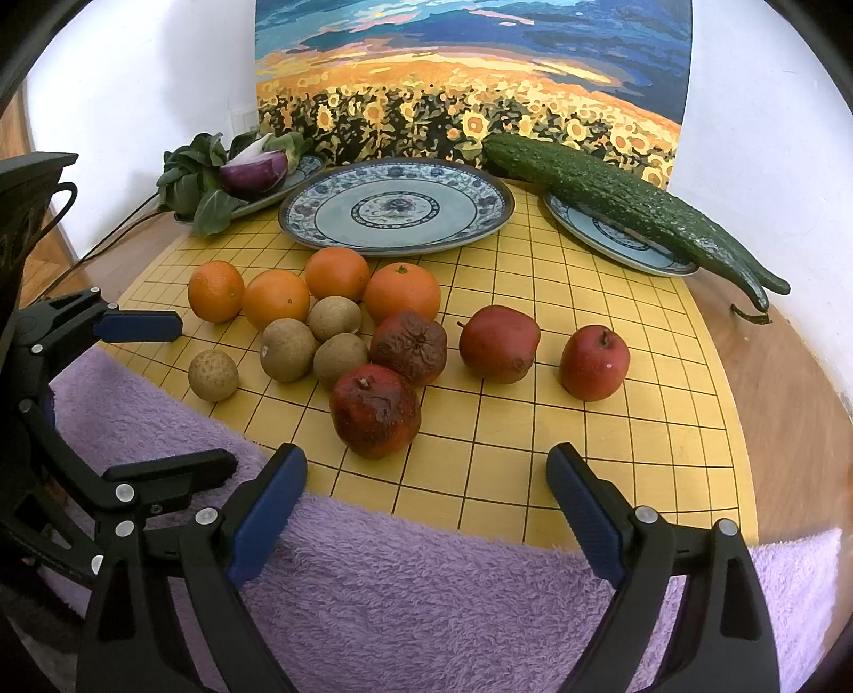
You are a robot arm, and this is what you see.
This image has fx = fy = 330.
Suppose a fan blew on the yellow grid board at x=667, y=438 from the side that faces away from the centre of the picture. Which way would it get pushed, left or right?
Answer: left
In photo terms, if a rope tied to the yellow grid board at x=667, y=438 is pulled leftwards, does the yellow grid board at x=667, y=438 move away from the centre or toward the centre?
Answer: toward the centre
